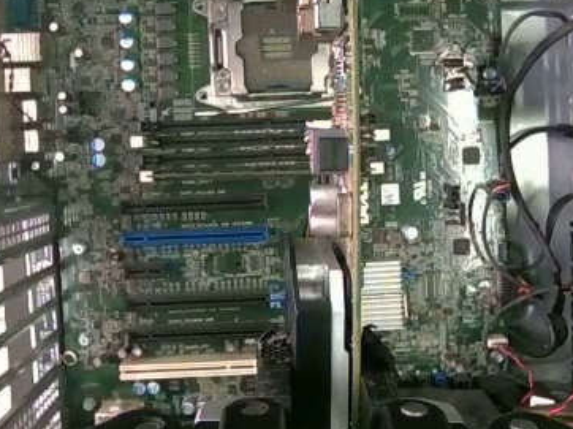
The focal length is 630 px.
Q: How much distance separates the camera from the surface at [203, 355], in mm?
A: The camera is 401 mm from the surface at [203, 355].
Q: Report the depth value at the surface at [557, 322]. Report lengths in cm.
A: Roughly 39 cm from the viewpoint.
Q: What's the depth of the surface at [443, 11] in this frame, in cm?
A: Maybe 38 cm.
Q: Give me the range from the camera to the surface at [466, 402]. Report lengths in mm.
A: 369 mm.
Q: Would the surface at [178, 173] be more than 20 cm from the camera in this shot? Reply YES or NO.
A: YES.
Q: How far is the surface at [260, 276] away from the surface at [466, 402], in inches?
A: ~6 in
